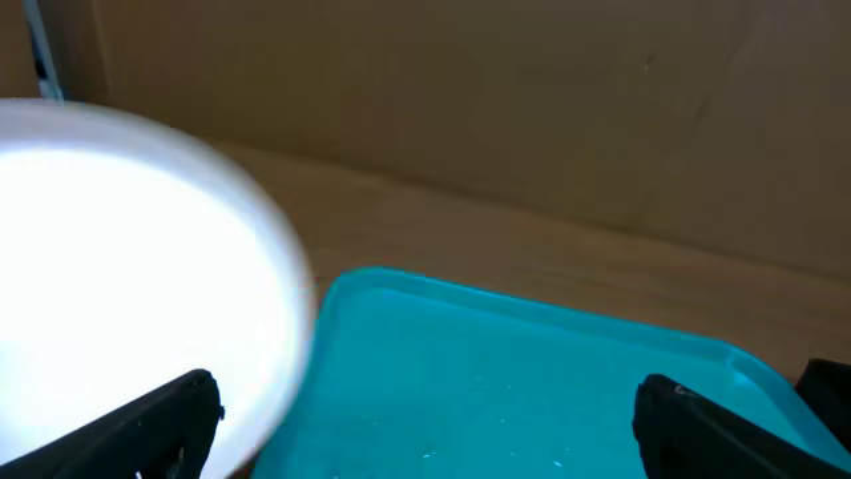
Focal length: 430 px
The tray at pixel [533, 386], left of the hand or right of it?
Should be right.
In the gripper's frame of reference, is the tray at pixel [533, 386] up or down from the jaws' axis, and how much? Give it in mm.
It's 174 millimeters down.
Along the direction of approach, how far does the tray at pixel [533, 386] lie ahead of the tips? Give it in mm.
Approximately 177 millimeters.
